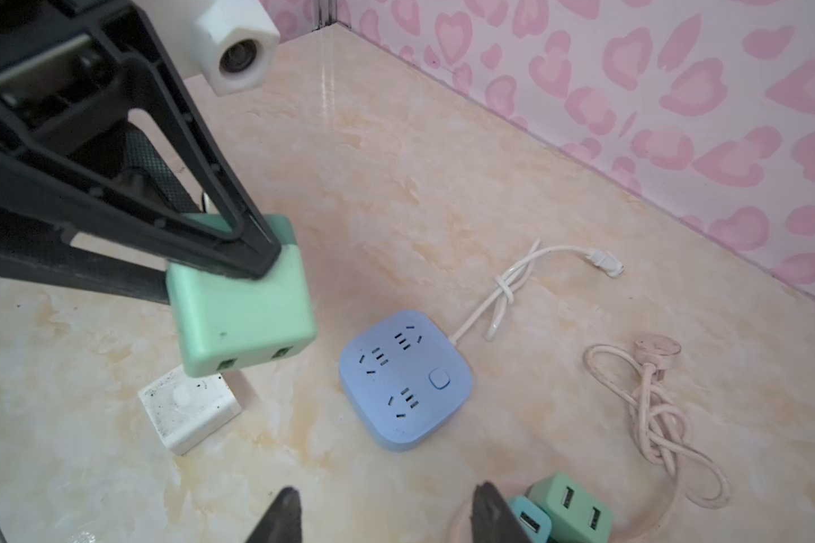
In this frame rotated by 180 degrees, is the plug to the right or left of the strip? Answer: right
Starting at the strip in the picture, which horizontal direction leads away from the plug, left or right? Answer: right
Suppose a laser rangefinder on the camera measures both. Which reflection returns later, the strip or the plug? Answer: the strip
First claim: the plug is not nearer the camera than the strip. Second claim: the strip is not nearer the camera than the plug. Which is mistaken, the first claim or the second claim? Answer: the first claim
